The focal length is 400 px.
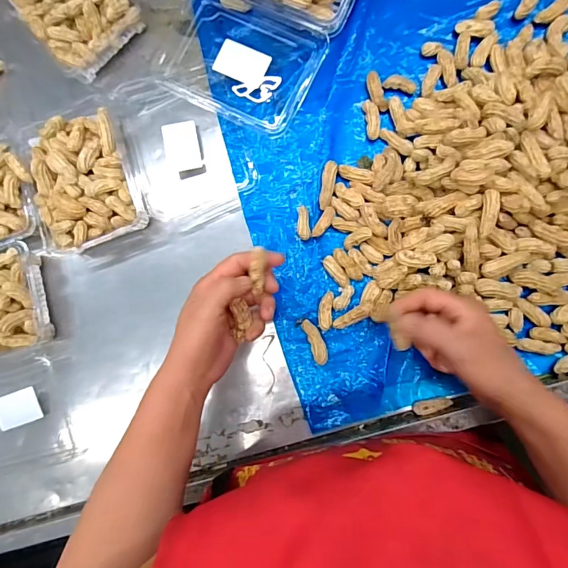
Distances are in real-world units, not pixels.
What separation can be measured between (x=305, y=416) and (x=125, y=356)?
22.1cm

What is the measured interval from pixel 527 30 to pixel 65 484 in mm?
718

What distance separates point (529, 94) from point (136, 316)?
490 millimetres

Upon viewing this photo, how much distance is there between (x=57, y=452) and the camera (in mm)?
476

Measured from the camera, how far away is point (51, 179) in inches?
17.53

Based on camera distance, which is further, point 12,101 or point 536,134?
point 12,101

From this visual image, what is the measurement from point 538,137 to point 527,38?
120 millimetres

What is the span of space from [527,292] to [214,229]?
344 mm

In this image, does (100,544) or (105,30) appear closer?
(100,544)

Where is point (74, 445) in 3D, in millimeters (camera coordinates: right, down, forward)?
(-247, 188, 469)

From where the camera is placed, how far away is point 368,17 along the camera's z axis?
0.458m

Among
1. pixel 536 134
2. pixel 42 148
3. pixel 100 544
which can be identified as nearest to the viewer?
pixel 100 544

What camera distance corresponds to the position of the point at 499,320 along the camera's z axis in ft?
1.396

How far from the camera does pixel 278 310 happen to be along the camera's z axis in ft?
1.487

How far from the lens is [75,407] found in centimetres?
47.8

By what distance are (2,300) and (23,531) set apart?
26.9 centimetres

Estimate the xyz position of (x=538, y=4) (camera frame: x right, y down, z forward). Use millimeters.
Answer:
(275, -303, 438)

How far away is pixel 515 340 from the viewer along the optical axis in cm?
42.0

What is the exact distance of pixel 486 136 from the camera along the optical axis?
0.417 m

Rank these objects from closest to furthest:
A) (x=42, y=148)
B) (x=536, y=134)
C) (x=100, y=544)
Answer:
1. (x=100, y=544)
2. (x=536, y=134)
3. (x=42, y=148)

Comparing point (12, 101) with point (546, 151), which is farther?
point (12, 101)

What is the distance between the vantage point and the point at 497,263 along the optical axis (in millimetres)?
415

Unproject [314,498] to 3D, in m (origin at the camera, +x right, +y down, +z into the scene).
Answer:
(0.016, 0.120, 0.230)
